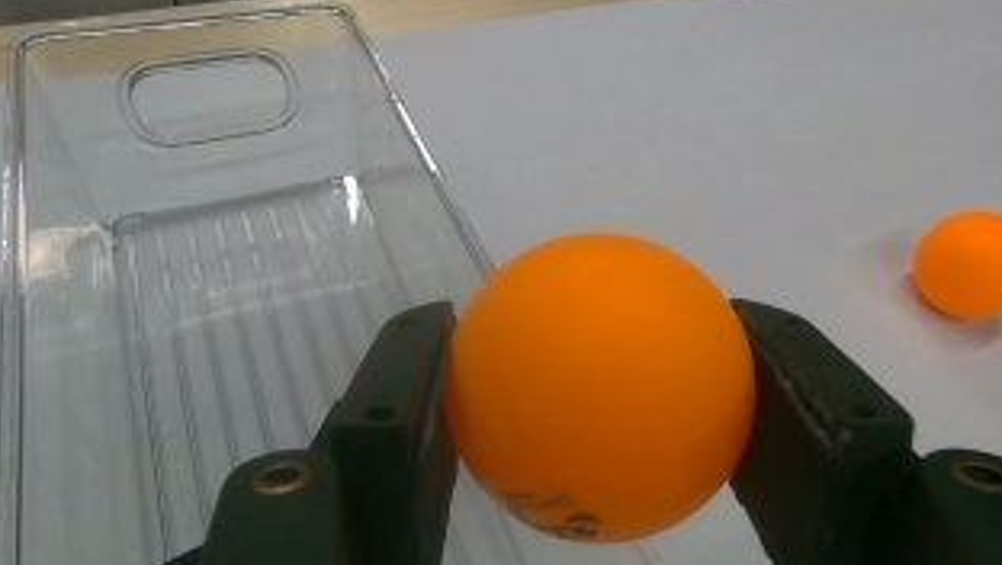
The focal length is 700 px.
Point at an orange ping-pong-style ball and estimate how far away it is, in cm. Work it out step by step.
Pixel: (602, 370)
Edges: (448, 388), (753, 388)
Apparent size = 753 − 448 = 305 px
Real size ≈ 3.3 cm
Distance = focal length × real size ÷ apparent size = 700 × 3.3 ÷ 305 = 7.6 cm
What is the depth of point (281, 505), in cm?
6.2
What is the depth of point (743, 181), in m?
0.312
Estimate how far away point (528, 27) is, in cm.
38.3
